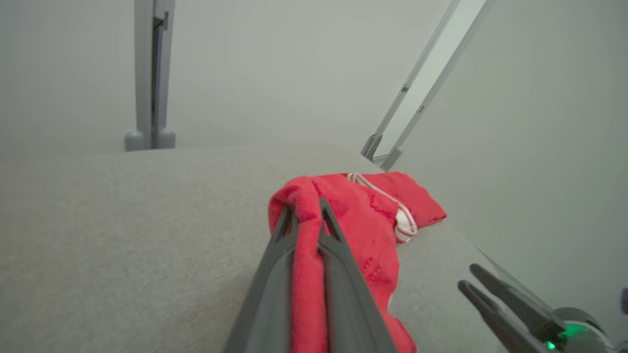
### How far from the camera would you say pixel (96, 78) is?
44.4 centimetres

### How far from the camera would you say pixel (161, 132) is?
59.2 centimetres

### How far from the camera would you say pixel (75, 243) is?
19.2 centimetres

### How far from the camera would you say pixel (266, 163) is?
40.9 centimetres

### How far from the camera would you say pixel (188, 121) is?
62.8 centimetres

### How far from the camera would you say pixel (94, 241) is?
19.9 centimetres

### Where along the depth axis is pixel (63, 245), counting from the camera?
18.7 centimetres

